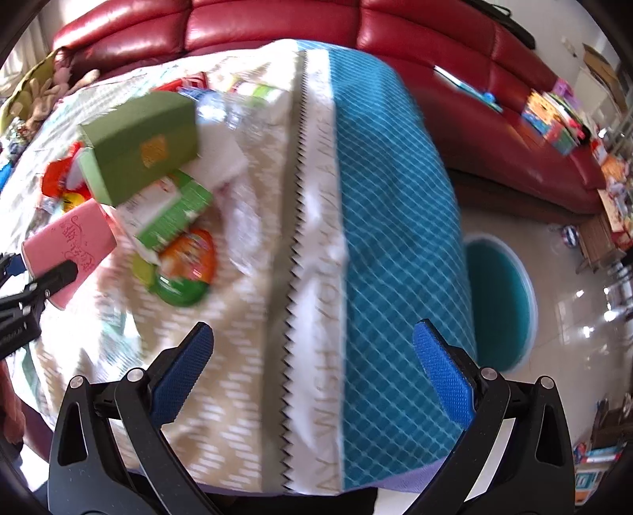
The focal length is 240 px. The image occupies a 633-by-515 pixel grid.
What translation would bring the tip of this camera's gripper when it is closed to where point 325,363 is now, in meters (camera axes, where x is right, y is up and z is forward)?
(0.008, -0.042, 0.037)

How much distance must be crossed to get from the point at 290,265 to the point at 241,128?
175mm

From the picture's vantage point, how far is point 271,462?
0.12m

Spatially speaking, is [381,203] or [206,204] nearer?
[206,204]

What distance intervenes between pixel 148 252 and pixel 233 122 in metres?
0.18

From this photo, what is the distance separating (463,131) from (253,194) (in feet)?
2.17

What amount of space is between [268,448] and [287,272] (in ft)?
0.44

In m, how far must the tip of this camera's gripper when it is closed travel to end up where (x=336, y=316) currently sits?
0.06

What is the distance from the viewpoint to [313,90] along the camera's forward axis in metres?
0.31

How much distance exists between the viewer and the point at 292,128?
269 millimetres

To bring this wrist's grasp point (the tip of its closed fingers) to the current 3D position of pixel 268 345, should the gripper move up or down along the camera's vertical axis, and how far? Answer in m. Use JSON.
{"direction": "down", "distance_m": 0.030}

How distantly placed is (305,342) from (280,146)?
0.689 ft

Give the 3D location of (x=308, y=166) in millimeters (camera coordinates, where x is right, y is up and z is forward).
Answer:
(-4, 93, 243)

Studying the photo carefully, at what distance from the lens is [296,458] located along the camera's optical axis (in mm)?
126

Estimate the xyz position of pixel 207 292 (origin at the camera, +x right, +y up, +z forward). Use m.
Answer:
(-0.085, -0.029, 0.183)

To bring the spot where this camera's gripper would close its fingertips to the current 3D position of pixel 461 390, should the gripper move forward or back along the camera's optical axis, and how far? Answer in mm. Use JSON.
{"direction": "back", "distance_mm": 69}

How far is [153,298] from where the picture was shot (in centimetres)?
17.5

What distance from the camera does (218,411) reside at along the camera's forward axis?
143mm

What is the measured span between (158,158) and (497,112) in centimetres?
112.2

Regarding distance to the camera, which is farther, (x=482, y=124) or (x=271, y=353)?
(x=482, y=124)

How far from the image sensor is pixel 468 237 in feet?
1.05

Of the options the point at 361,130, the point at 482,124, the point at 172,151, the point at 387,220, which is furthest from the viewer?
the point at 482,124

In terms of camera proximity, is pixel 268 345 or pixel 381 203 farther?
pixel 381 203

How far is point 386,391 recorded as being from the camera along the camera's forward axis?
0.542ft

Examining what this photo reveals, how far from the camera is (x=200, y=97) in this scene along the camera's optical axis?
22.5 cm

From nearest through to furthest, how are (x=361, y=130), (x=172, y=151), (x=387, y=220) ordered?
(x=172, y=151) < (x=387, y=220) < (x=361, y=130)

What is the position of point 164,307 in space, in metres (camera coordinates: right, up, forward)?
(-0.124, -0.043, 0.174)
